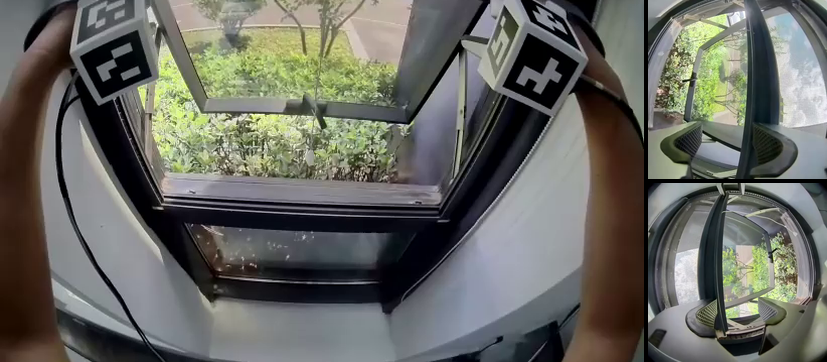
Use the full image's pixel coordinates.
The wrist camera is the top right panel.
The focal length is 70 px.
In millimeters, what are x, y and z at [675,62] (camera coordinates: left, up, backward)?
(508, 221, -478)

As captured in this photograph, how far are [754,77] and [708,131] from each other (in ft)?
0.983

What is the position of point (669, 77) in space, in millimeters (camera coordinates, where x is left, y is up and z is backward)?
(524, 84, -444)

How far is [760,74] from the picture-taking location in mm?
105

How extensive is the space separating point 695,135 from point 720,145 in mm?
278

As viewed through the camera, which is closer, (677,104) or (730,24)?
(730,24)

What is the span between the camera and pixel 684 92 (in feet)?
1.893

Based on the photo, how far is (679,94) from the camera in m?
0.532

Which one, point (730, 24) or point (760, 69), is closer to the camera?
point (760, 69)

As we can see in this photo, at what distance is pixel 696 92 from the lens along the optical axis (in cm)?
53.4

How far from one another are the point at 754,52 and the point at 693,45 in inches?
32.80

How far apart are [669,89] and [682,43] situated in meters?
0.442

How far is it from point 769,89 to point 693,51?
858 mm

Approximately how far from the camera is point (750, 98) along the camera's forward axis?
10.1 centimetres

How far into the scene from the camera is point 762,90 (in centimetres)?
10.2

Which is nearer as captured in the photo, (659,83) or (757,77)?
(757,77)

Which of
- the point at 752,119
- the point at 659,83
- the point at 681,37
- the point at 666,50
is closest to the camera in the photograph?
the point at 752,119

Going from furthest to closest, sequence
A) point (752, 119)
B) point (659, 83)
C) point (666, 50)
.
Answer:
point (659, 83) → point (666, 50) → point (752, 119)

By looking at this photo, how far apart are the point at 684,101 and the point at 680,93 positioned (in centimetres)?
8.3

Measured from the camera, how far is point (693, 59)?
2.200ft

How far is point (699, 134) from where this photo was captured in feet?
0.240

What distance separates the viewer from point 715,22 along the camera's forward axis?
385 mm

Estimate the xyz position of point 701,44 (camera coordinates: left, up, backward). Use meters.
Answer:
(0.419, 0.533, -0.745)
